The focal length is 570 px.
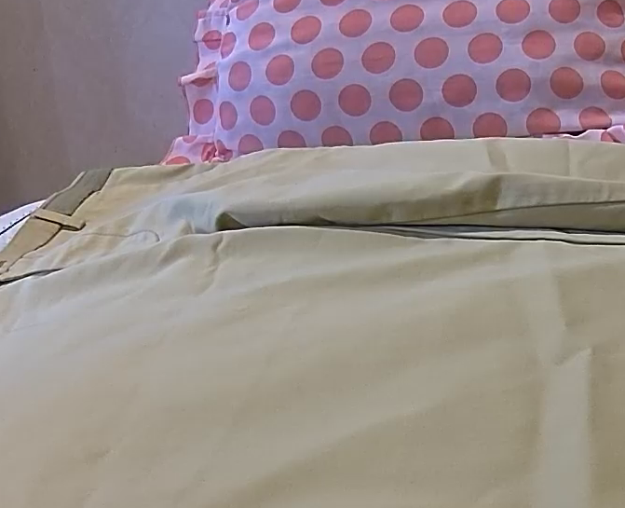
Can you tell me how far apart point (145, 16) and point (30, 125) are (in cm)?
23.6

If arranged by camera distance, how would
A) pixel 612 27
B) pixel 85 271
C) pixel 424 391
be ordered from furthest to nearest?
1. pixel 612 27
2. pixel 85 271
3. pixel 424 391

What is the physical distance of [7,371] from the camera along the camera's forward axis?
0.228 m

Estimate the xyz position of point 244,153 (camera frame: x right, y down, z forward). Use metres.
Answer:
(-0.068, -0.097, 0.546)

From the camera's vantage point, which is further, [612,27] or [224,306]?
[612,27]

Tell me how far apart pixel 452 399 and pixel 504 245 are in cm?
11.1

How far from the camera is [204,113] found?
0.602 meters

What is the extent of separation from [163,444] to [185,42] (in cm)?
59.8

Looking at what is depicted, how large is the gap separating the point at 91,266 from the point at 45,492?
0.579 feet

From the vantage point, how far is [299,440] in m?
0.149

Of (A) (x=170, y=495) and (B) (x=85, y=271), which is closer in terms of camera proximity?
(A) (x=170, y=495)

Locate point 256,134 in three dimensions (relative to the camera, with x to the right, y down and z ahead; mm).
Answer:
(-56, -111, 531)

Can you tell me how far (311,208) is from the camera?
11.34 inches

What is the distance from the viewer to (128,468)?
151mm

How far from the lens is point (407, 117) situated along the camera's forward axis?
474 mm

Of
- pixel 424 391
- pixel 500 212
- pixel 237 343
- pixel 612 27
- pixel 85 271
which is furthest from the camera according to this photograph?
pixel 612 27

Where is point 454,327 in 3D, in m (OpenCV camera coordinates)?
(0.047, 0.025, 0.188)

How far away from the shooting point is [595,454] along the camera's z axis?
12.0cm

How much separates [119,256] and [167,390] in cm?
13.8

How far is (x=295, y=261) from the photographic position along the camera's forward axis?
26.4 centimetres

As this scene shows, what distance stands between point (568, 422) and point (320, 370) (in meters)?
0.079

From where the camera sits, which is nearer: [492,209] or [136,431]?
[136,431]

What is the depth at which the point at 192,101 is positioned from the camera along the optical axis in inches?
23.95
